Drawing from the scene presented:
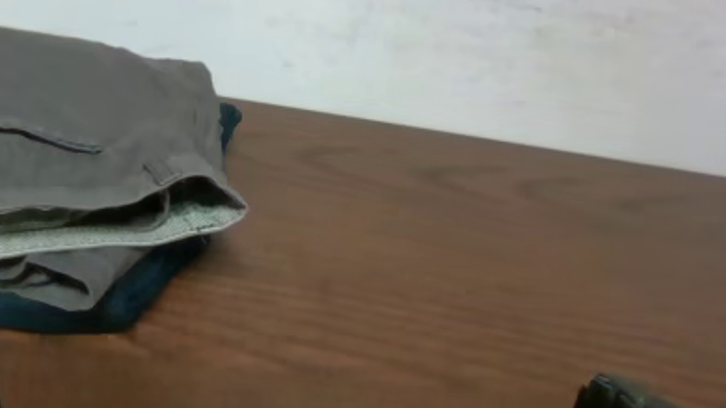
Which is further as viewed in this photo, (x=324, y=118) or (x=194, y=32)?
(x=324, y=118)

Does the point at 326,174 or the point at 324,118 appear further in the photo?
the point at 324,118

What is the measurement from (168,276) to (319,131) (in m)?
0.267

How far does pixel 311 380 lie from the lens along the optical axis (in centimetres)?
32.0

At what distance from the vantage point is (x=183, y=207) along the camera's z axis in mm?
300

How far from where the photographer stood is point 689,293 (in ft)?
1.608

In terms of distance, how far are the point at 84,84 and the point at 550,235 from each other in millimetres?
378

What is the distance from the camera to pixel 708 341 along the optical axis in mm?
443

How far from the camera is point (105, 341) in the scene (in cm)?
30.4

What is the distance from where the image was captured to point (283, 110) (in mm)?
602

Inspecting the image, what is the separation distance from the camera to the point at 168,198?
0.973 ft

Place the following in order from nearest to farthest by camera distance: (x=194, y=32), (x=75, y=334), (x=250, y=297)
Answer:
1. (x=75, y=334)
2. (x=250, y=297)
3. (x=194, y=32)

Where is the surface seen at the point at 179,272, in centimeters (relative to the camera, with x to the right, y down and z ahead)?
(-11.3, 4.3, 36.3)

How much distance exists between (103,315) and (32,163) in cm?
9.1

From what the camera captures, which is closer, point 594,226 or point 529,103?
point 594,226

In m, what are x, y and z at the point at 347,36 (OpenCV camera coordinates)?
(-0.017, -0.163, 0.587)

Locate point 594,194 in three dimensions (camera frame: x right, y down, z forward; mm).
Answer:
(218, -9, 605)

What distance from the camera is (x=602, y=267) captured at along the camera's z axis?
493mm

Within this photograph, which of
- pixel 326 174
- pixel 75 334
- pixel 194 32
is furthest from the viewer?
pixel 194 32

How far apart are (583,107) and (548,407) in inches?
15.36

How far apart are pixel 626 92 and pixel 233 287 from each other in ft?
1.565

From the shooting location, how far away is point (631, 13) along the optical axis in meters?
0.605

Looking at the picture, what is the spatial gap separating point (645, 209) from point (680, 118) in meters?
0.137
